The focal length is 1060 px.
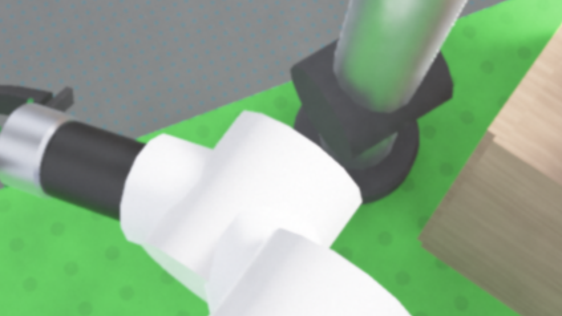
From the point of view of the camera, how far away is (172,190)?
616mm

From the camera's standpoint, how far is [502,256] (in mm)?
790

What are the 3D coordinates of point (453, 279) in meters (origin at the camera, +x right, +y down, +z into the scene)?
(0.144, 0.101, 0.894)

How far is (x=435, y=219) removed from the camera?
829 mm

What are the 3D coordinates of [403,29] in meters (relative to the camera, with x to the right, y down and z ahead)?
(0.068, -0.071, 0.594)

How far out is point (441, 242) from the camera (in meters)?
0.854

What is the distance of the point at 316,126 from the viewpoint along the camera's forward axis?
0.805m

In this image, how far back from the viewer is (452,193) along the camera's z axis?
75.4 cm

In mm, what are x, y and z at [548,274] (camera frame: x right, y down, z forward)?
(188, 82, 759)

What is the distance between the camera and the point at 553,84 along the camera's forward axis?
2.086 ft

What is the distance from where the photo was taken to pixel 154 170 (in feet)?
2.043

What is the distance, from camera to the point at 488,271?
2.762 feet
